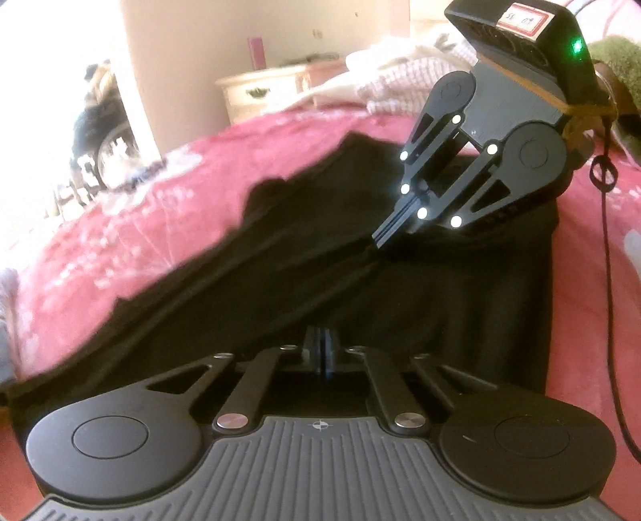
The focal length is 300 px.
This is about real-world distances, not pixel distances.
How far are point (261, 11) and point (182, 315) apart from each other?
160.1 centimetres

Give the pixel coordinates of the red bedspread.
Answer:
[140,225]

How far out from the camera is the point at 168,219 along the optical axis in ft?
0.96

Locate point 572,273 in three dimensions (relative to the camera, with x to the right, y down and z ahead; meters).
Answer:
(0.196, 0.006, 0.176)

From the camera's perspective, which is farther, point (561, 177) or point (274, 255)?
point (274, 255)

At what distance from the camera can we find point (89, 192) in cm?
130.9

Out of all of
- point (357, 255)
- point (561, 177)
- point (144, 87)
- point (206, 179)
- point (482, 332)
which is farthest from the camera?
point (144, 87)

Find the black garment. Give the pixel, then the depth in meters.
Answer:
[281, 261], 0.211 meters

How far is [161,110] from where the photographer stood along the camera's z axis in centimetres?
104.9

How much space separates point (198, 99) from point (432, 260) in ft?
4.50

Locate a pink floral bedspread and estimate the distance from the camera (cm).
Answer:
[168, 225], 28.4 cm

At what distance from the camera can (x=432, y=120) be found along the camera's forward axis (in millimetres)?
206

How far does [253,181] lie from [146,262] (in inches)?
6.10

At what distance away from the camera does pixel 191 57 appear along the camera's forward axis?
100.6cm

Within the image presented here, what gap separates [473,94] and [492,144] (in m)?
0.05

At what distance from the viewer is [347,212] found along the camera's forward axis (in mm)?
248

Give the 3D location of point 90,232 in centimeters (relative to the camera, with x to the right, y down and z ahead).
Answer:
(-30.0, -4.4, 30.1)

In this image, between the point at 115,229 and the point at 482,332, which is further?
the point at 115,229

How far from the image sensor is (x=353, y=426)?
0.06 m

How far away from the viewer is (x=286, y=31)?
43.72 inches
